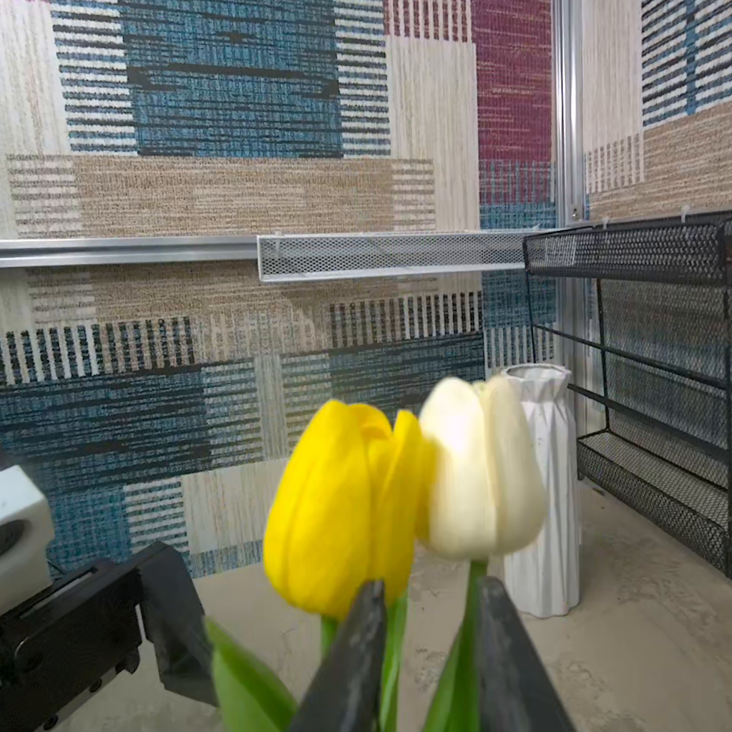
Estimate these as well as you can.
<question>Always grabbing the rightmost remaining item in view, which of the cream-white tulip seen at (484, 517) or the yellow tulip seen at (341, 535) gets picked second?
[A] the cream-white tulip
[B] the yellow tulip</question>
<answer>B</answer>
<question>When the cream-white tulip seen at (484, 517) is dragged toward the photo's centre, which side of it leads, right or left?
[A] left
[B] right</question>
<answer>A</answer>
